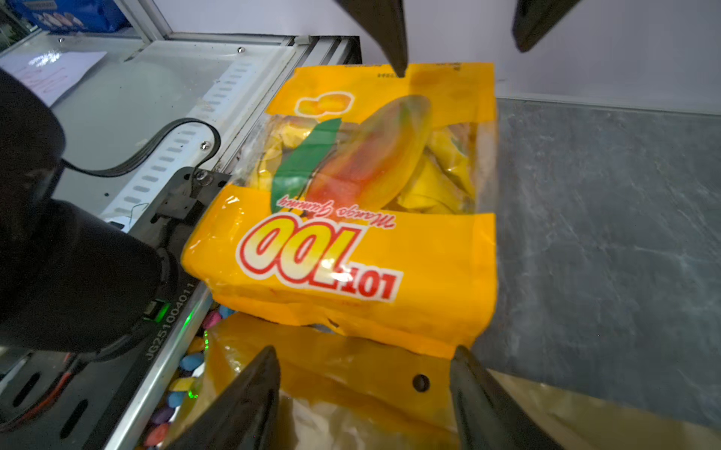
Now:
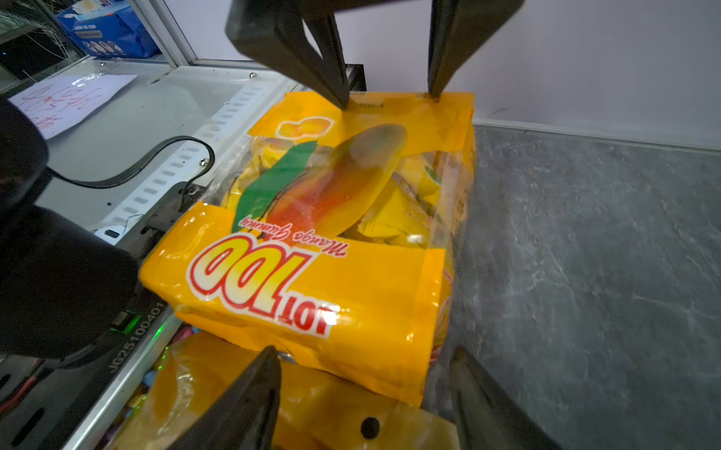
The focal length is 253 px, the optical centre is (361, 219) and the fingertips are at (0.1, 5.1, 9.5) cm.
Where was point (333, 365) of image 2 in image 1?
[383, 330]
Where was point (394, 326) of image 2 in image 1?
[457, 285]
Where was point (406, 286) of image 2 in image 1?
[461, 249]
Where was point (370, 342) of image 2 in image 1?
[434, 302]
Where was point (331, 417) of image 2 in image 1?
[382, 377]
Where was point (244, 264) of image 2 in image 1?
[296, 242]
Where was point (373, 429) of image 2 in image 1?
[424, 384]
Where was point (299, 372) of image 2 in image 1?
[340, 342]
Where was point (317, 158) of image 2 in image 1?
[344, 135]
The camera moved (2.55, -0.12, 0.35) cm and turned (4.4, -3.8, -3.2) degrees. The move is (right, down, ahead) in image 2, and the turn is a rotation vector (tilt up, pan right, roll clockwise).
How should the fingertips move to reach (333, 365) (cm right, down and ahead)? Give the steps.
Same point in image 1: (383, 330)
Lens distortion: small
Corrected for the turn = (383, 330) rotated by (-4.4, 3.8, 3.2) degrees = (394, 357)
Shift in x = 394 - 333 = 61 px
Pixels from centre = 394 - 361 = 33 px
Depth = (focal length * move right - pixels from centre * move ahead) / shift = (253 * 2.55 - 33 * 0.35) / 61 = (645.15 - 11.55) / 61 = 633.6 / 61 = 10.4 cm
Right of the camera ≈ -1.2 cm
Down from the camera ≈ 5.6 cm
Offset = (right, down, depth) - fingertips = (-1.2, 5.6, 10.4) - (0.1, 5.1, 9.5) = (-1.3, 0.5, 0.9) cm
Would closing now pinch that exact spot? maybe
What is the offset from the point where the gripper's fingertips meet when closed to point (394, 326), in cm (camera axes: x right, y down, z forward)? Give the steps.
Same point in image 1: (457, 285)
Lens distortion: small
Corrected for the turn = (457, 285) rotated by (-4.4, 3.8, 3.2) degrees = (475, 314)
Shift in x = 475 - 394 = 81 px
Pixels from centre = 475 - 361 = 114 px
Depth = (focal length * move right - pixels from centre * move ahead) / shift = (253 * 2.55 - 114 * 0.35) / 81 = (645.15 - 39.9) / 81 = 605.25 / 81 = 7.5 cm
Right of the camera ≈ 1.0 cm
Down from the camera ≈ 2.9 cm
Offset = (right, down, depth) - fingertips = (1.0, 2.9, 7.5) - (0.1, 5.1, 9.5) = (0.9, -2.2, -2.0) cm
Would closing now pinch that exact spot? no
